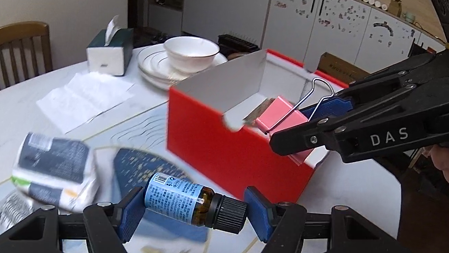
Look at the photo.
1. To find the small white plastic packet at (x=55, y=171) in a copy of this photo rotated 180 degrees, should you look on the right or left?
right
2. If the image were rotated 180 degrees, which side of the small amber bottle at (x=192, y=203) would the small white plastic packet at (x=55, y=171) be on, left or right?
right
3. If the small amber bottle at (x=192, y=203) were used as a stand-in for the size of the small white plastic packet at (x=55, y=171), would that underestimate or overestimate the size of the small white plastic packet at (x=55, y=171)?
underestimate
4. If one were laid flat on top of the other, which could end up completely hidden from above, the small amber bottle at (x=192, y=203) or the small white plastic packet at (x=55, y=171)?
the small amber bottle
